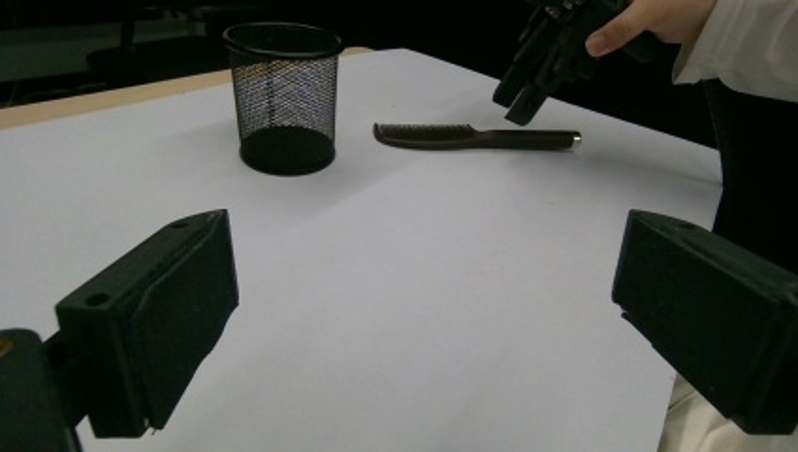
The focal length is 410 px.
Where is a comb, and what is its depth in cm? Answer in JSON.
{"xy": [471, 138], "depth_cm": 41.8}
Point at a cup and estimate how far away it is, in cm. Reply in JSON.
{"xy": [283, 93], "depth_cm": 29.6}
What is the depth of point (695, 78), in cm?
35.5
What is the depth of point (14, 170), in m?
0.298
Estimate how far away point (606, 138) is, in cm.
49.5
